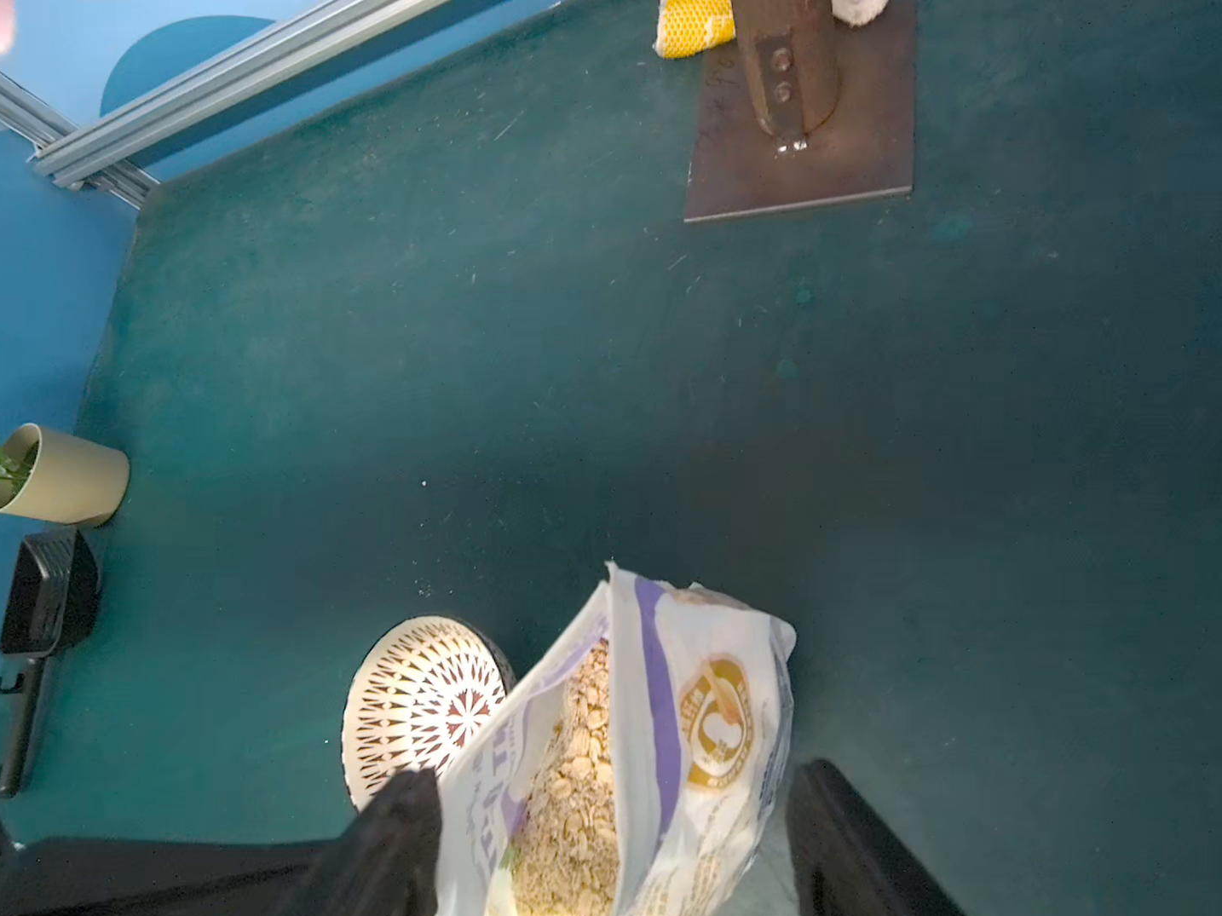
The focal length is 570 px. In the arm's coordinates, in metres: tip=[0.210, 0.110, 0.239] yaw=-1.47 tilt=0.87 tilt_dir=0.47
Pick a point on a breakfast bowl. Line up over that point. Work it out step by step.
Breakfast bowl: at (428, 700)
Spot straight below the gripper: (776, 740)
Gap right in the image ≈ -0.208 m
Gap up in the image ≈ 0.016 m
Image right, in the arm's axes = (cos(yaw), sin(yaw)) = (cos(-1.47), sin(-1.47)) = (0.101, -0.995)
Image up, in the arm's axes = (-sin(yaw), cos(yaw)) = (0.995, 0.101)
Move = gap right * image right + gap up * image up = -0.208 * (0.101, -0.995) + 0.016 * (0.995, 0.101) = (-0.005, 0.209) m
Goal = tip + move = (0.210, 0.110) + (-0.005, 0.209) = (0.205, 0.319) m
Length of the move = sqrt((-0.005)^2 + 0.209^2) = 0.209 m
Lined up before the move (within 0.02 m)? 0.209 >= 0.02, so no
